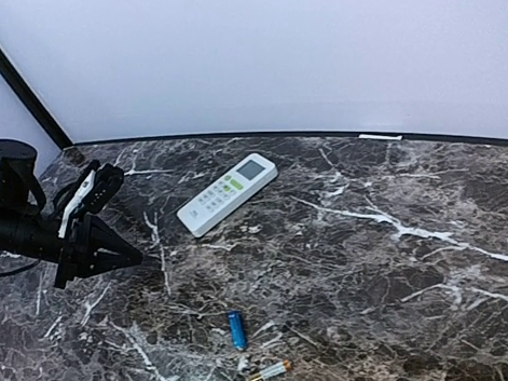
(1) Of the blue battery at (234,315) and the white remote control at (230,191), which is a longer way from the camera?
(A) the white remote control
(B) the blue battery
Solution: (A) the white remote control
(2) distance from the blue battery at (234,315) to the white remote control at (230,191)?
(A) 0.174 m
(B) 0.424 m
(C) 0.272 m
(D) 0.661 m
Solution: (A) 0.174 m
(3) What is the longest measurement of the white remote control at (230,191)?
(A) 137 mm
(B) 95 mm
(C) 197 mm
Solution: (A) 137 mm
